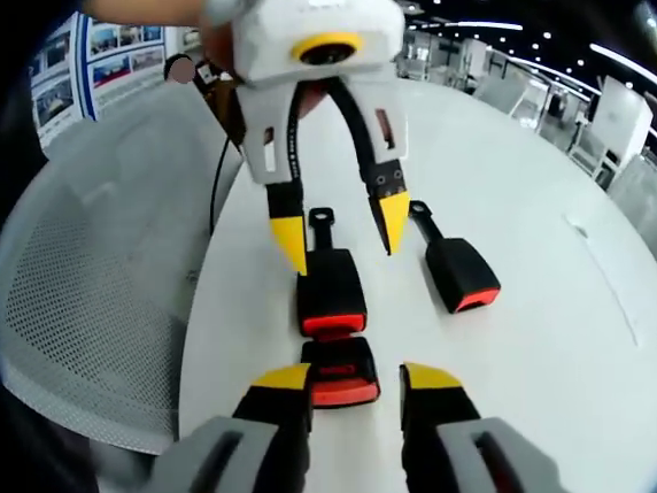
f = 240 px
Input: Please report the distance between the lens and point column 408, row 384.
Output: It's roughly 87 millimeters from the lens.
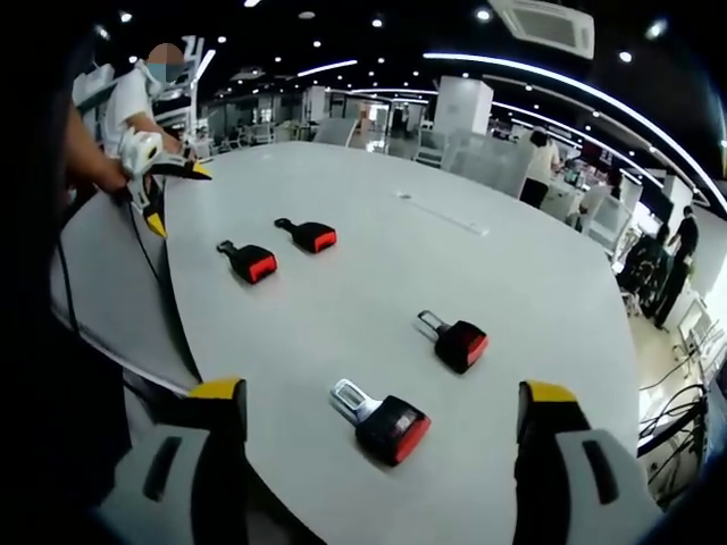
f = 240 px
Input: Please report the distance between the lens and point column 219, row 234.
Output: It's roughly 415 millimeters from the lens.
